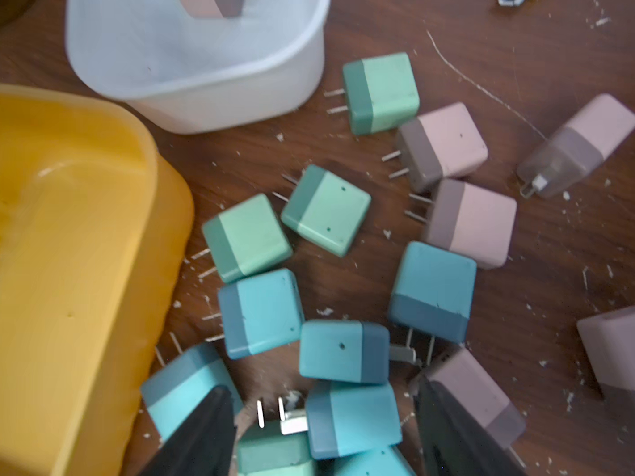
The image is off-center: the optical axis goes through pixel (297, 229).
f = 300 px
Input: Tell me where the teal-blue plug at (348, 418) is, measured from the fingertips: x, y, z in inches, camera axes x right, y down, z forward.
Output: (0.7, 1.6, 2.5)
